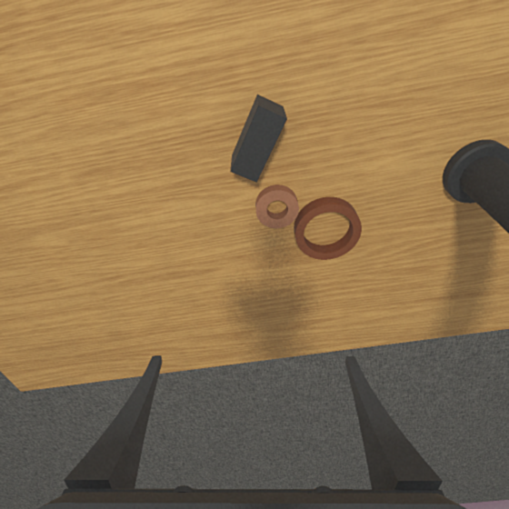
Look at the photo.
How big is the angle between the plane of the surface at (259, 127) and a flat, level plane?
0 deg.
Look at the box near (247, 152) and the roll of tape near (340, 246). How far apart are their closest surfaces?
0.100 meters.
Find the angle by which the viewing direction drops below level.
54 deg.
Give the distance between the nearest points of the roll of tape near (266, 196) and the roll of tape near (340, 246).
0.006 meters.
